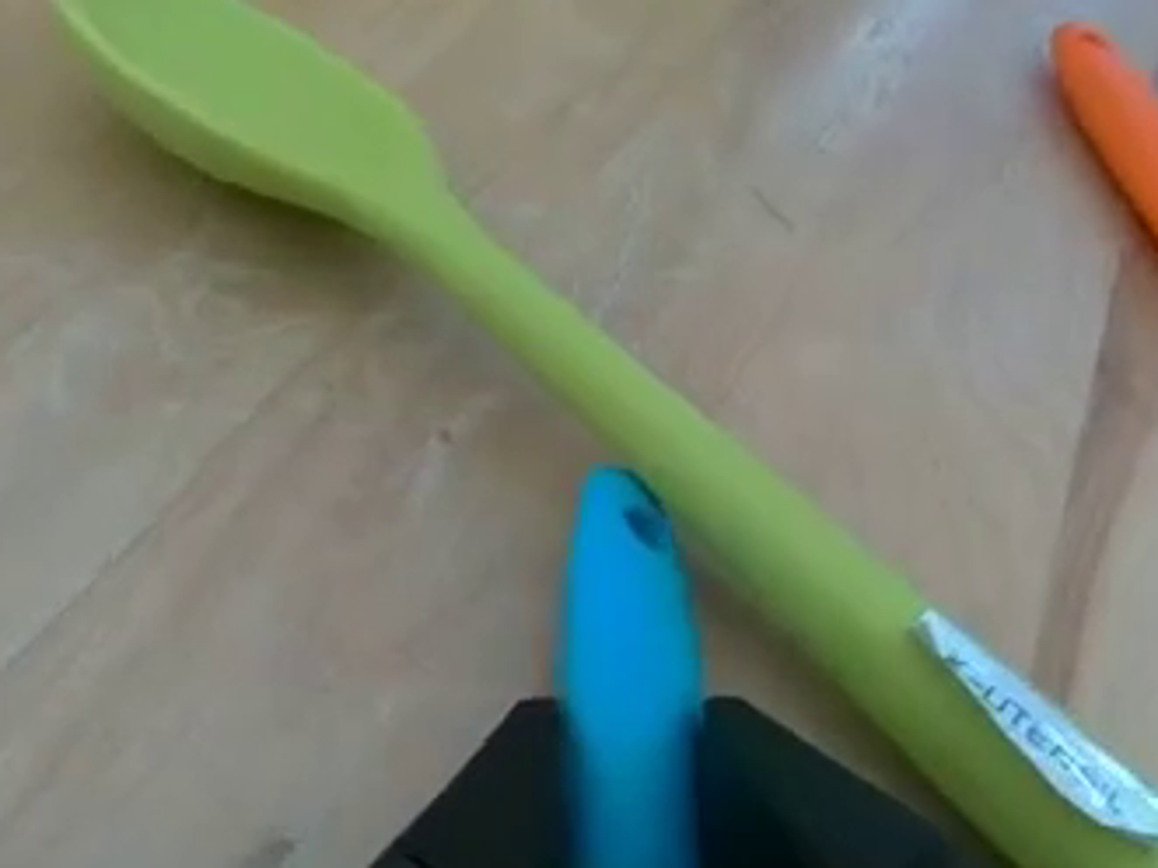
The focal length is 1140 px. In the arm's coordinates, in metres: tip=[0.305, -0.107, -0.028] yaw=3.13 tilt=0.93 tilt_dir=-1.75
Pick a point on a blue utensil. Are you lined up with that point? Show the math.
Blue utensil: pixel (627, 726)
Where the gripper would land if lowered vertically: (617, 740)
Gap right in the picture ≈ -0.003 m
Gap up in the picture ≈ -0.004 m
Picture right, in the arm's axes = (cos(yaw), sin(yaw)) = (cos(3.13), sin(3.13)) = (-1.000, 0.012)
Picture up, in the arm's axes = (-sin(yaw), cos(yaw)) = (-0.012, -1.000)
Move = gap right * picture right + gap up * picture up = -0.003 * (-1.000, 0.012) + (-0.004) * (-0.012, -1.000) = (0.003, 0.004) m
New position = tip + move = (0.305, -0.107) + (0.003, 0.004) = (0.308, -0.103) m
Distance to move = sqrt(0.003^2 + 0.004^2) = 0.005 m
Lined up (within 0.02 m)? 0.005 < 0.02, so yes
